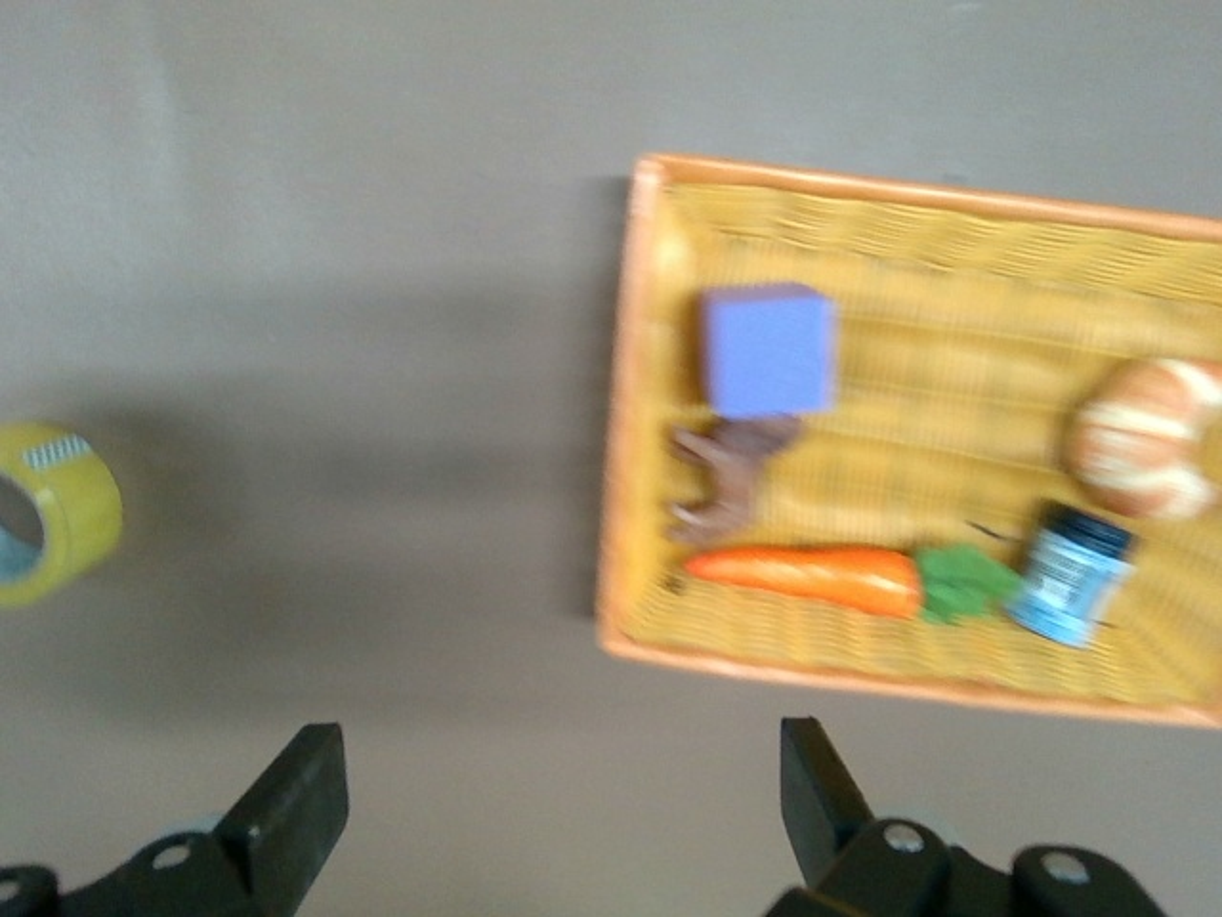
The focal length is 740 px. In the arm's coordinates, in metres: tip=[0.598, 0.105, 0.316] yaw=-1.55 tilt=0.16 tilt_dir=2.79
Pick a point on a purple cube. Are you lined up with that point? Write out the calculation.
Purple cube: pixel (770, 335)
Spot straight below the gripper: (618, 450)
Error right in the picture ≈ 0.079 m
Error up in the picture ≈ 0.061 m
Picture right, in the arm's axes = (cos(yaw), sin(yaw)) = (cos(-1.55), sin(-1.55)) = (0.021, -1.000)
Picture up, in the arm's axes = (-sin(yaw), cos(yaw)) = (1.000, 0.021)
Move = error right × picture right + error up × picture up = 0.079 × (0.021, -1.000) + 0.061 × (1.000, 0.021) = (0.063, -0.078) m
Goal = tip + move = (0.598, 0.105) + (0.063, -0.078) = (0.661, 0.027) m
Distance to move = √(0.063² + (-0.078)²) = 0.100 m
Lined up (within 0.02 m)? 0.100 ≥ 0.02, so no
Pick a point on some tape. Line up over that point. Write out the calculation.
Tape: pixel (48, 463)
Spot straight below the gripper: (618, 450)
Error right in the picture ≈ -0.354 m
Error up in the picture ≈ -0.017 m
Picture right, in the arm's axes = (cos(yaw), sin(yaw)) = (cos(-1.55), sin(-1.55)) = (0.021, -1.000)
Picture up, in the arm's axes = (-sin(yaw), cos(yaw)) = (1.000, 0.021)
Move = error right × picture right + error up × picture up = -0.354 × (0.021, -1.000) + (-0.017) × (1.000, 0.021) = (-0.024, 0.354) m
Goal = tip + move = (0.598, 0.105) + (-0.024, 0.354) = (0.574, 0.459) m
Distance to move = √((-0.024)² + 0.354²) = 0.355 m
Lined up before the move (within 0.02 m)? 0.355 ≥ 0.02, so no
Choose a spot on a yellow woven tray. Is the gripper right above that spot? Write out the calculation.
Yellow woven tray: pixel (990, 306)
Spot straight below the gripper: (618, 450)
Error right in the picture ≈ 0.219 m
Error up in the picture ≈ 0.072 m
Picture right, in the arm's axes = (cos(yaw), sin(yaw)) = (cos(-1.55), sin(-1.55)) = (0.021, -1.000)
Picture up, in the arm's axes = (-sin(yaw), cos(yaw)) = (1.000, 0.021)
Move = error right × picture right + error up × picture up = 0.219 × (0.021, -1.000) + 0.072 × (1.000, 0.021) = (0.077, -0.217) m
Goal = tip + move = (0.598, 0.105) + (0.077, -0.217) = (0.675, -0.112) m
Distance to move = √(0.077² + (-0.217)²) = 0.230 m
Lined up (within 0.02 m)? 0.230 ≥ 0.02, so no
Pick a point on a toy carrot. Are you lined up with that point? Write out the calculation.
Toy carrot: pixel (957, 581)
Spot straight below the gripper: (618, 450)
Error right in the picture ≈ 0.207 m
Error up in the picture ≈ -0.093 m
Picture right, in the arm's axes = (cos(yaw), sin(yaw)) = (cos(-1.55), sin(-1.55)) = (0.021, -1.000)
Picture up, in the arm's axes = (-sin(yaw), cos(yaw)) = (1.000, 0.021)
Move = error right × picture right + error up × picture up = 0.207 × (0.021, -1.000) + (-0.093) × (1.000, 0.021) = (-0.089, -0.209) m
Goal = tip + move = (0.598, 0.105) + (-0.089, -0.209) = (0.509, -0.104) m
Distance to move = √((-0.089)² + (-0.209)²) = 0.227 m
Lined up (within 0.02 m)? 0.227 ≥ 0.02, so no
